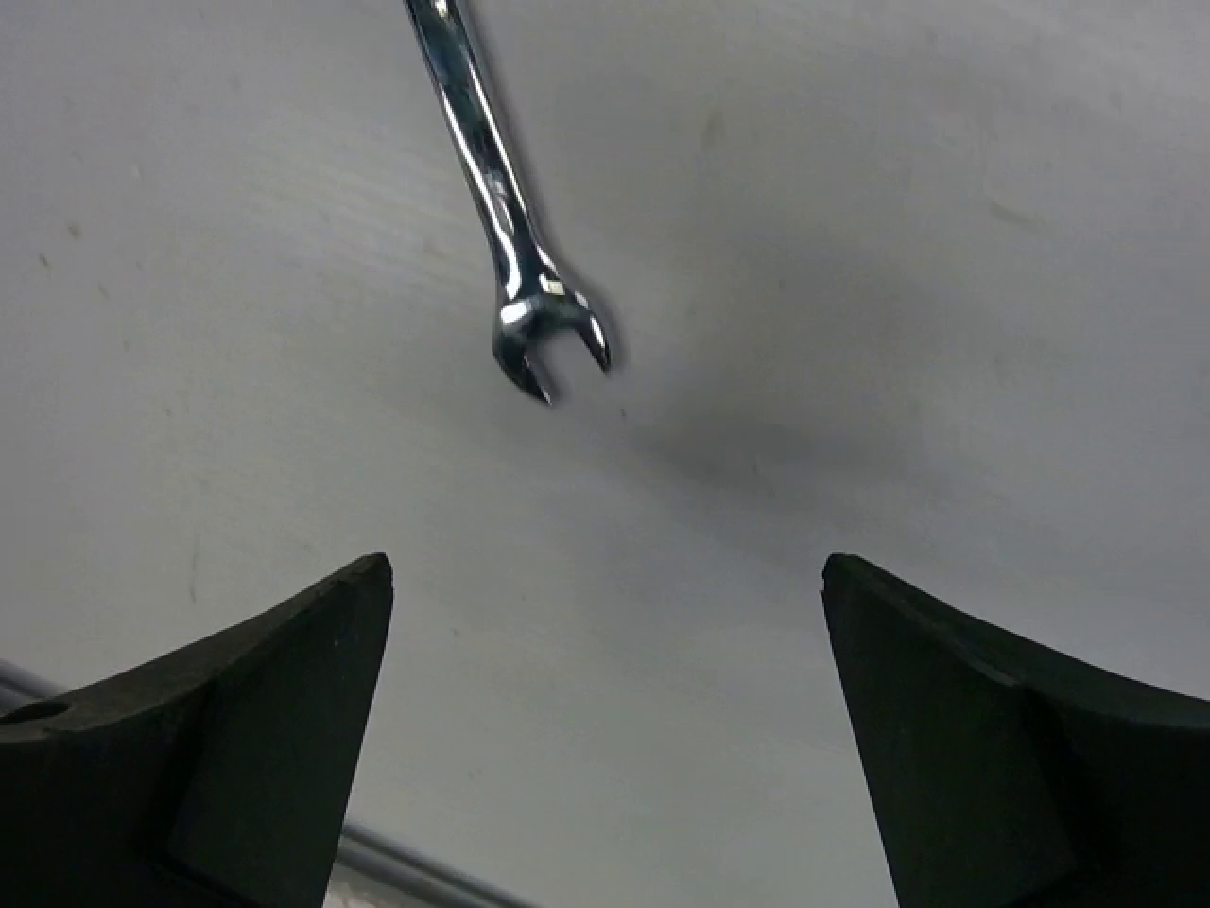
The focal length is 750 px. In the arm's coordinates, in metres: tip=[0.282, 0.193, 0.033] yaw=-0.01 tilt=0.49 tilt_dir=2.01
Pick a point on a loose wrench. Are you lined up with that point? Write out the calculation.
Loose wrench: at (488, 180)
Where the gripper would land: (646, 481)
Offset right in the picture ≈ -0.036 m
Offset up in the picture ≈ 0.073 m
Picture right, in the arm's axes = (cos(yaw), sin(yaw)) = (cos(-0.01), sin(-0.01)) = (1.000, -0.010)
Picture up, in the arm's axes = (-sin(yaw), cos(yaw)) = (0.010, 1.000)
Move = offset right × picture right + offset up × picture up = -0.036 × (1.000, -0.010) + 0.073 × (0.010, 1.000) = (-0.035, 0.073) m
New position = tip + move = (0.282, 0.193) + (-0.035, 0.073) = (0.247, 0.266) m
Distance to move = √((-0.035)² + 0.073²) = 0.081 m
Lined up (within 0.02 m)? 0.081 ≥ 0.02, so no
